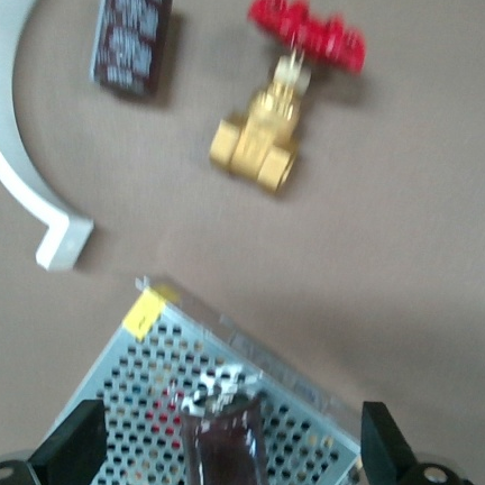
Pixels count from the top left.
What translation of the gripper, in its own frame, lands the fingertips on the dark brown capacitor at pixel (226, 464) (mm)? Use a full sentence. Expressed in the hand's own frame, the displacement to the dark brown capacitor at pixel (226, 464) is 2 millimeters to the left, 10 millimeters down and 10 millimeters back.
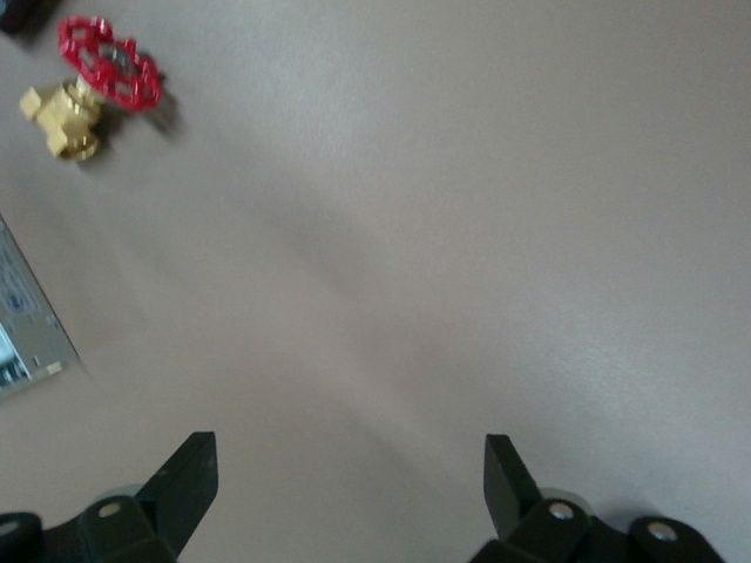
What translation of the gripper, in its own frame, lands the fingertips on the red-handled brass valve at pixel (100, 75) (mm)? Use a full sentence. Expressed in the hand's own frame, the displacement to the red-handled brass valve at pixel (100, 75) is 128 millimeters to the left, 161 millimeters up and 73 millimeters forward.
